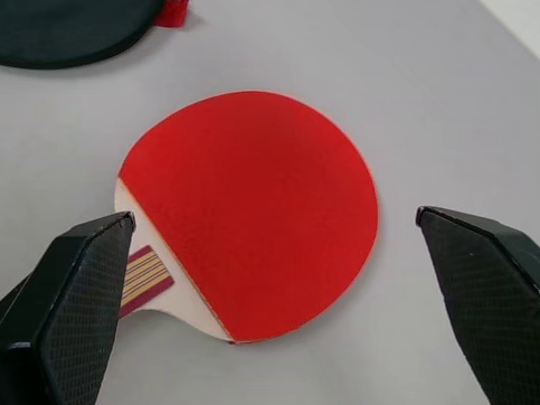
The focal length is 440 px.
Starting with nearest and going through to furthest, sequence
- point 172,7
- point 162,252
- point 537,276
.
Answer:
point 537,276, point 162,252, point 172,7

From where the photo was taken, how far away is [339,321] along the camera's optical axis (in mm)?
270

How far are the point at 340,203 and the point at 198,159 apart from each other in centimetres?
9.6

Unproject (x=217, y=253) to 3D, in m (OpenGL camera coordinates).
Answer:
(-0.030, -0.029, -0.252)

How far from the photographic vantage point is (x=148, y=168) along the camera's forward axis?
0.255 metres

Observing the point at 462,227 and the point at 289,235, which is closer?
the point at 462,227

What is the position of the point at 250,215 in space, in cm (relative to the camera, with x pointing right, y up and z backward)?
(-1.2, -0.8, -26.8)

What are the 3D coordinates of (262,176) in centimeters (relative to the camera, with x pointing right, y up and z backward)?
(-0.5, 1.7, -27.9)

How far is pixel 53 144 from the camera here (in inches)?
10.02

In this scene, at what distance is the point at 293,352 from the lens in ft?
0.836

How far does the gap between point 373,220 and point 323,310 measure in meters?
0.071

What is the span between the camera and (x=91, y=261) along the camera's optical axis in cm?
7.7

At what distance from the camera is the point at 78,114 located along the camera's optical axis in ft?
0.873

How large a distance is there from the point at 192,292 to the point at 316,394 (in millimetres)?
89

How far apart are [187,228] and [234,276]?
0.125 feet

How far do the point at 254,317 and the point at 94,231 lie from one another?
17.4 centimetres

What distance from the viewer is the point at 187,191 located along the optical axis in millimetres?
258

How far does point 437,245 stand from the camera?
104mm

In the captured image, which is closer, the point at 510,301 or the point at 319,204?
the point at 510,301

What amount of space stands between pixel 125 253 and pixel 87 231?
17 millimetres

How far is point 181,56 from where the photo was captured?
30.4cm

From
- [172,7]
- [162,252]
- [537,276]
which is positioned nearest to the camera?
[537,276]

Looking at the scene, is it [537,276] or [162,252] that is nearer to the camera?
[537,276]
